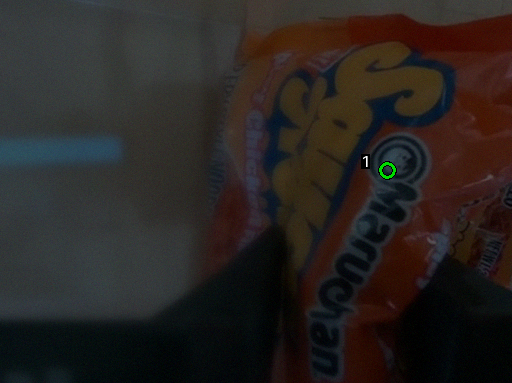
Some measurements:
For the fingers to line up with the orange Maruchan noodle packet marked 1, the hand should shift 7 mm right.
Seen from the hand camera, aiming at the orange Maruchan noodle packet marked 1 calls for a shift up.
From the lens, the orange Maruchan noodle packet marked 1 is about 68 mm away.
